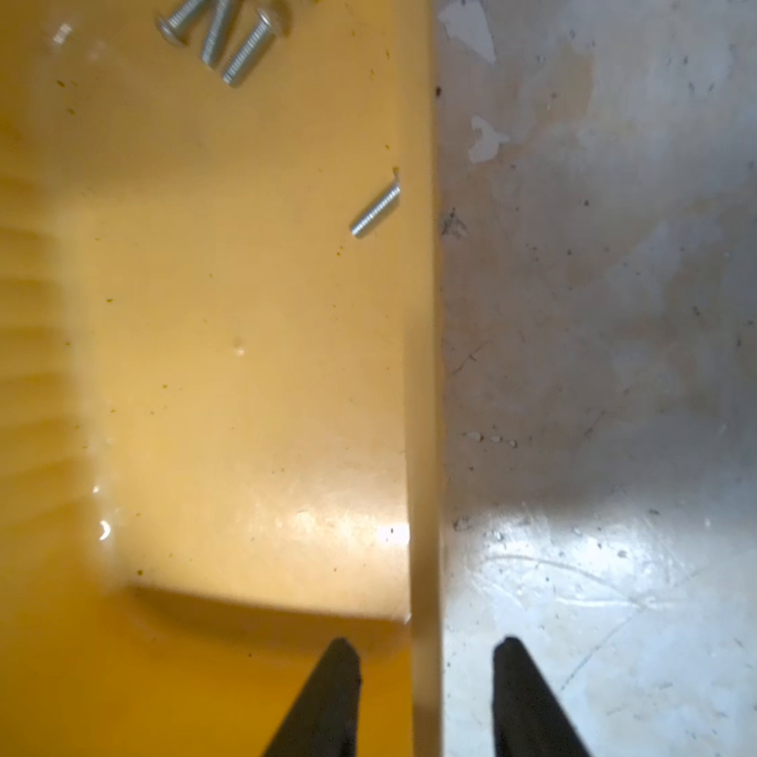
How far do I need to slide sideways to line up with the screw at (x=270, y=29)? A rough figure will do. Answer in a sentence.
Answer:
It's 4 cm left.
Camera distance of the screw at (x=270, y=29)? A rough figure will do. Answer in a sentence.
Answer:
The screw at (x=270, y=29) sits about 14 cm away.
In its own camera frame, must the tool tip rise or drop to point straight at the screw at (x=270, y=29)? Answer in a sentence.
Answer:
Move up in the image.
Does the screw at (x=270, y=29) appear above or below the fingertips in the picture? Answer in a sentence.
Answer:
The screw at (x=270, y=29) appears above the fingertips in the picture.
